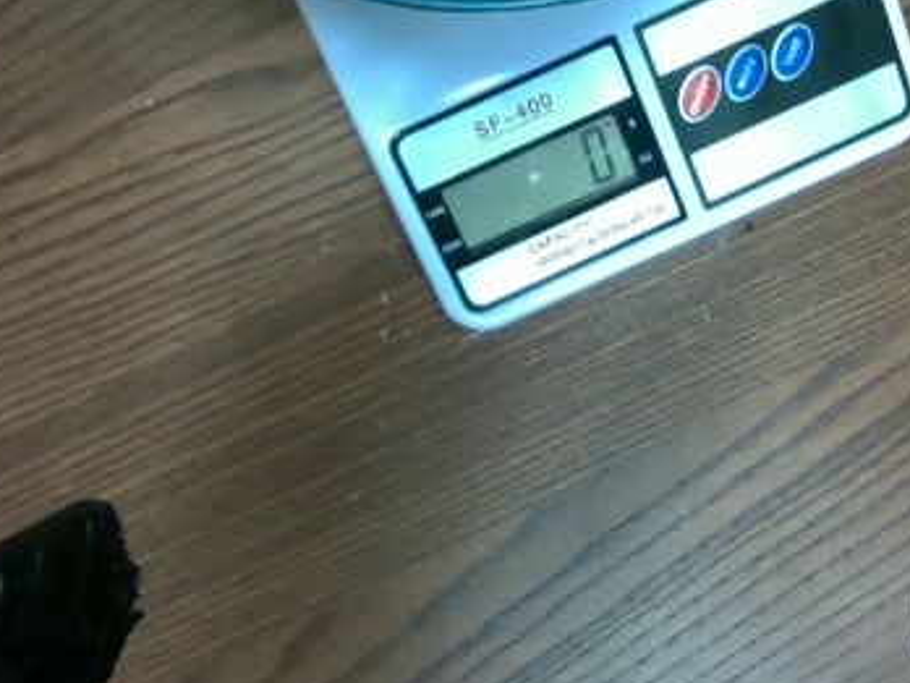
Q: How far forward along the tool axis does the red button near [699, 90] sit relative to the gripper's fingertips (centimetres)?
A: 16.0
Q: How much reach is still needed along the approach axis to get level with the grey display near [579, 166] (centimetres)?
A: 15.1
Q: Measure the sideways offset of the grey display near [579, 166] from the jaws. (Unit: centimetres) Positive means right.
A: +0.8
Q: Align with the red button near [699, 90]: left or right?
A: right
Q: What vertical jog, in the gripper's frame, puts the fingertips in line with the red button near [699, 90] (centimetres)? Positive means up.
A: +0.9
